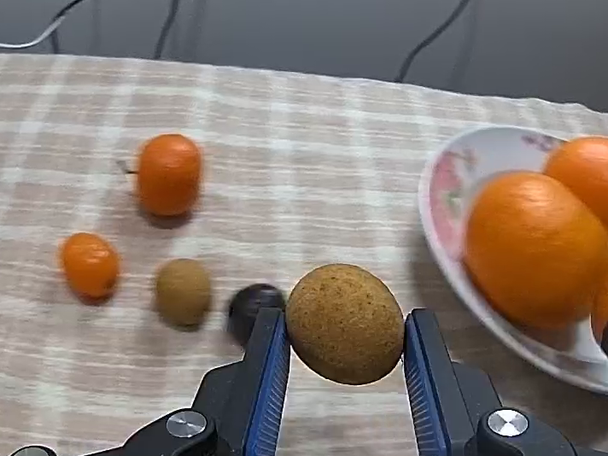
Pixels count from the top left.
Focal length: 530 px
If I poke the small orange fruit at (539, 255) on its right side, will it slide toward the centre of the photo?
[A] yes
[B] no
A

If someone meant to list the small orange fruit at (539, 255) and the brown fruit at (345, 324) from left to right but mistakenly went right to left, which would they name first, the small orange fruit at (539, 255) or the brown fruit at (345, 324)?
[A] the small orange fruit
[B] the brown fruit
A

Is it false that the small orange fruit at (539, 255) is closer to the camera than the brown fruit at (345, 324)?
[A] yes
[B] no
A

